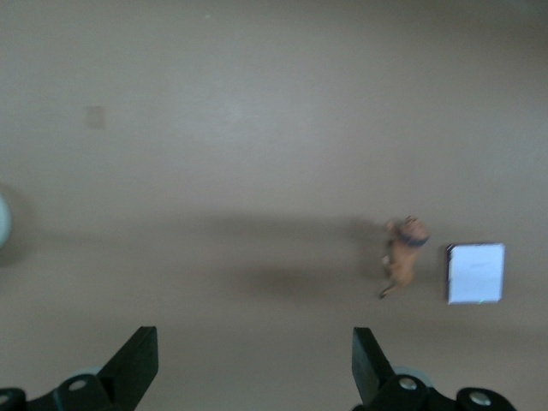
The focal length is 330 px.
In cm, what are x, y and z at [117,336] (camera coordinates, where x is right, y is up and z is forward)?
(-22.8, -18.3, 47.2)

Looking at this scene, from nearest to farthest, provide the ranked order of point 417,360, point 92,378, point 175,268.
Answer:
point 92,378, point 175,268, point 417,360

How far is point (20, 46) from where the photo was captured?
0.41m

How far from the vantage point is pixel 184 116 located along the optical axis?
0.43 meters

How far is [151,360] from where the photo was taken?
0.471ft

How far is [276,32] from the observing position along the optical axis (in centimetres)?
42.4

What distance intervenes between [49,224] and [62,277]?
7.6cm

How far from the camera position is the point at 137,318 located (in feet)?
1.54

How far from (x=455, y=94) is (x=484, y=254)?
228mm

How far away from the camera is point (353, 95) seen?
0.44 metres

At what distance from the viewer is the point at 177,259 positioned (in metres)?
0.46

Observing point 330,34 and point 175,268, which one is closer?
point 330,34

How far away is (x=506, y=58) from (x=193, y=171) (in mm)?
447

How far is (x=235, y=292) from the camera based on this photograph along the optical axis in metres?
0.47

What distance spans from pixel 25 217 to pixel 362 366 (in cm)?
48.8

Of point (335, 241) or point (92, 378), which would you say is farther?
point (335, 241)

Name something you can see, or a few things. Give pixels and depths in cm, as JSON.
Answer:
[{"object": "lion statue", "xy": [404, 256], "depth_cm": 42.4}, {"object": "phone", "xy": [476, 274], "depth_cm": 47.4}]

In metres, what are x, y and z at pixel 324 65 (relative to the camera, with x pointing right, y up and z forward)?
(0.063, 0.188, 0.433)
